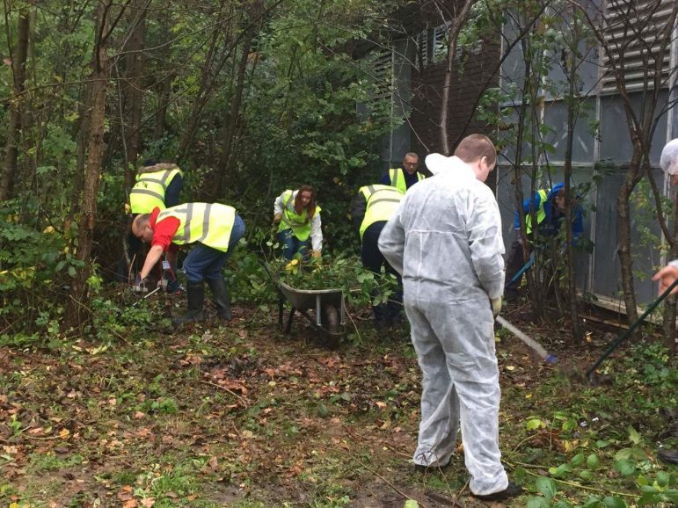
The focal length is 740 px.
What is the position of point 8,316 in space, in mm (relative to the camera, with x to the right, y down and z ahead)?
(-2946, 560, 6574)

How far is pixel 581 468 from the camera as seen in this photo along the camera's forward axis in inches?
170

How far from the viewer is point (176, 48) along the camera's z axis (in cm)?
1074

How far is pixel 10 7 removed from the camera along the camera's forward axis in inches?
275

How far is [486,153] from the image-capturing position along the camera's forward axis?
13.3 ft

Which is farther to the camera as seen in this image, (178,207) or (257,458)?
(178,207)

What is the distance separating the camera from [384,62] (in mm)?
13062

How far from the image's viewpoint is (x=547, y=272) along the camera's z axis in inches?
301

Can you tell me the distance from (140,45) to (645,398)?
7.43m

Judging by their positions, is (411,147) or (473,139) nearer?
(473,139)

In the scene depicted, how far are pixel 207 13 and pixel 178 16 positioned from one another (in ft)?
2.06

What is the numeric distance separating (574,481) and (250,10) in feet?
27.5

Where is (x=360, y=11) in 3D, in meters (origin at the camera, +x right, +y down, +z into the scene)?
(0.32, -3.67, 11.19)

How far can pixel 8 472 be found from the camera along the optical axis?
4.13 m

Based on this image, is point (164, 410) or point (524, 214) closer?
point (164, 410)

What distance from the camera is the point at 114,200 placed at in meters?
9.25

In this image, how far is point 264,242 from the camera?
10773 millimetres

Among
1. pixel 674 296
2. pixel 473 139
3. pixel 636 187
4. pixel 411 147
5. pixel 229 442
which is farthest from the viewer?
pixel 411 147

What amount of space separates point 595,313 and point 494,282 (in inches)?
175

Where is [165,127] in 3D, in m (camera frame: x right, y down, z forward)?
(-2.82, -2.06, 12.02)

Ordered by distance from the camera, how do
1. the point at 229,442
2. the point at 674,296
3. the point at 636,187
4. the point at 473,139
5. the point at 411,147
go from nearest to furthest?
the point at 473,139, the point at 229,442, the point at 674,296, the point at 636,187, the point at 411,147

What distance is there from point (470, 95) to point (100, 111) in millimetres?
6392

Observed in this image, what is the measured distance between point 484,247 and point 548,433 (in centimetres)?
160
